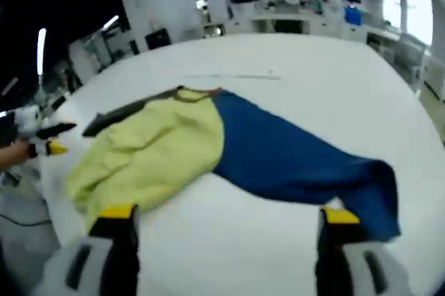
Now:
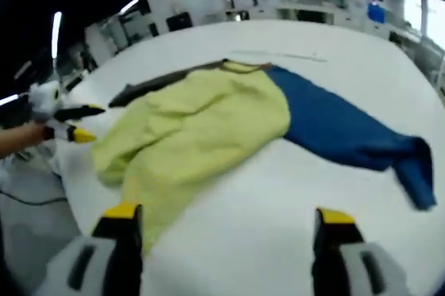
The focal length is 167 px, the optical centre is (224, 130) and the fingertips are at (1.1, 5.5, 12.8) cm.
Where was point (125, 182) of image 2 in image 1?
[88, 211]
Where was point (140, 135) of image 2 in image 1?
[97, 170]
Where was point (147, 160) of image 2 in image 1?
[101, 194]
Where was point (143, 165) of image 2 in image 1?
[99, 198]
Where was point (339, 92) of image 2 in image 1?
[285, 113]
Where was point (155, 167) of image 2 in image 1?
[105, 199]
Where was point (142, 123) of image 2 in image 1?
[100, 158]
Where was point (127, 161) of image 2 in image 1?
[89, 193]
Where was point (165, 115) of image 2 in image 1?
[119, 150]
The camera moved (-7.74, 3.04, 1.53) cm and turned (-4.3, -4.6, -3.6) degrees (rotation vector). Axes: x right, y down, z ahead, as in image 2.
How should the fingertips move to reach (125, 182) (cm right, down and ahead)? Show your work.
In image 1: (88, 211)
Lens distortion: too large to triangulate
Depth ≈ 18.9 cm
Right of the camera ≈ -13.4 cm
Down from the camera ≈ 7.0 cm
Offset = (right, down, depth) - fingertips = (-13.4, 7.0, 18.9) - (1.1, 5.5, 12.8) = (-14.5, 1.5, 6.1) cm
Between the fingers? no
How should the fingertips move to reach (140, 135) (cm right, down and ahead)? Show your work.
In image 1: (97, 170)
Lens distortion: too large to triangulate
Depth ≈ 24.5 cm
Right of the camera ≈ -13.7 cm
Down from the camera ≈ 0.8 cm
Offset = (right, down, depth) - fingertips = (-13.7, 0.8, 24.5) - (1.1, 5.5, 12.8) = (-14.8, -4.7, 11.7) cm
Between the fingers? no
